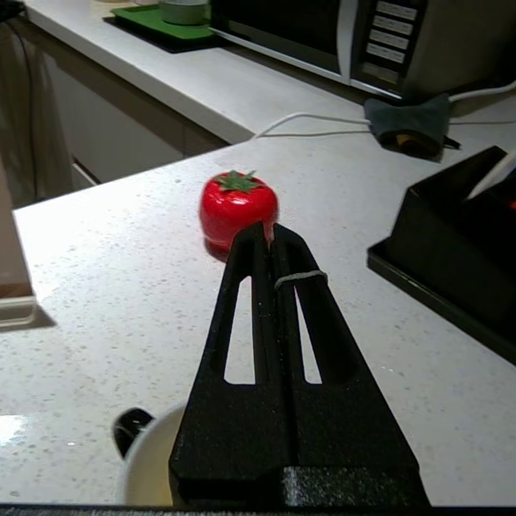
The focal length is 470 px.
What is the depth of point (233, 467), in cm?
6.7
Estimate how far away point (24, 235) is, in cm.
45.5
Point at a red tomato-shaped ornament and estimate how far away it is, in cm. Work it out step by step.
Position in the image: (238, 205)
Edge pixels: (199, 216), (277, 200)
Size in pixels = √((277 - 199)² + (216 - 200)²) = 80 px
Physical size ≈ 7.3 cm
Depth = focal length × physical size / size in pixels = 470 × 7.3 / 80 = 42.9 cm
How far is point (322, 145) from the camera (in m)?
0.646
